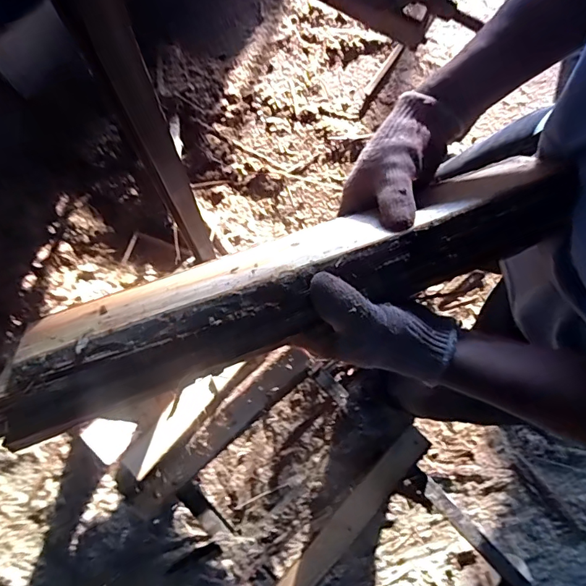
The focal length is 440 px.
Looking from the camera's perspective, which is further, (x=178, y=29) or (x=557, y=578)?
(x=178, y=29)

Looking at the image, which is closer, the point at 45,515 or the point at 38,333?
the point at 38,333

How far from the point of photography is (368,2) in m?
0.59

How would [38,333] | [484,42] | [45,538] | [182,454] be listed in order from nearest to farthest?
[38,333] → [484,42] → [182,454] → [45,538]

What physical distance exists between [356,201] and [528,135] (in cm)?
31.4

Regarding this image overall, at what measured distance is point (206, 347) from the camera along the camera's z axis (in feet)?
1.08

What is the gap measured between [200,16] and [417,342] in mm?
1560

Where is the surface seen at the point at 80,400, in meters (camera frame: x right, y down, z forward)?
(-0.150, 0.075, 0.310)

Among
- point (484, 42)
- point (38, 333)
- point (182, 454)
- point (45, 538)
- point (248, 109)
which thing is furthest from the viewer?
point (248, 109)

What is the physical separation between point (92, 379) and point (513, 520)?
1239mm

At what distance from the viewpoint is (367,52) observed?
1426mm

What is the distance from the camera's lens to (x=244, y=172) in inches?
52.99

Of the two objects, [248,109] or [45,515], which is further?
[248,109]

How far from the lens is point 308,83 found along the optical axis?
1.42 m

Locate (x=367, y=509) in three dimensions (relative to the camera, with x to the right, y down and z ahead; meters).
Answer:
(0.163, 0.475, 0.985)

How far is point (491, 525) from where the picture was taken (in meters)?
1.17

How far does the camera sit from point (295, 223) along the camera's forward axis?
132.4cm

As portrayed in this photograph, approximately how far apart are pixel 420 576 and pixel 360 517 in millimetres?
337

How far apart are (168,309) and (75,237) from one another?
1.07m

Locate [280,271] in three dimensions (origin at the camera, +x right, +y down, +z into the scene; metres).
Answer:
(-0.010, -0.017, 0.351)

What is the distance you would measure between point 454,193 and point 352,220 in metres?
0.10

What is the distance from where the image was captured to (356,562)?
3.772 ft

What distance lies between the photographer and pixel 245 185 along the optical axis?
1339 millimetres
